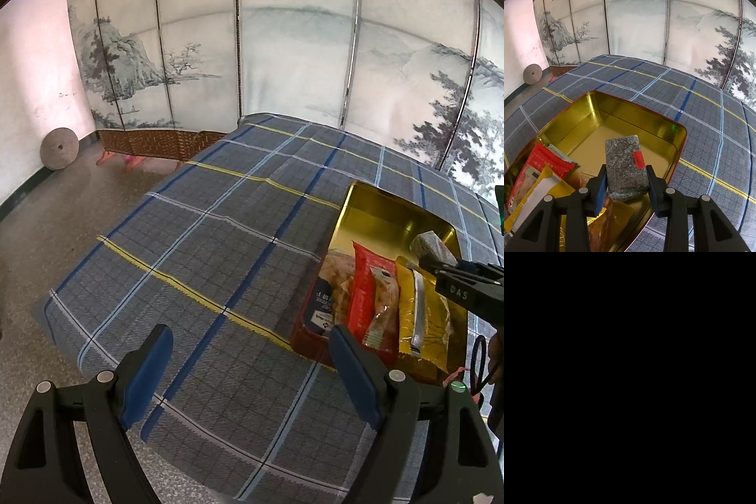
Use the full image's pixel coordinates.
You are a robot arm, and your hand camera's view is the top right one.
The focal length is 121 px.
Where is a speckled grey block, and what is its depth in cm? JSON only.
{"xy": [625, 167], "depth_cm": 10.3}
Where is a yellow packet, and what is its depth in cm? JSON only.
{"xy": [536, 188], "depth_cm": 7.5}
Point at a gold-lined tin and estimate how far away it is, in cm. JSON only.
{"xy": [669, 129], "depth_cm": 16.1}
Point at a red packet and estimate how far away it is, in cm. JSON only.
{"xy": [550, 163], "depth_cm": 11.3}
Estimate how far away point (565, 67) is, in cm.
137.3
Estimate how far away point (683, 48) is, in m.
0.601
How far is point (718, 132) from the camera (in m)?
0.196
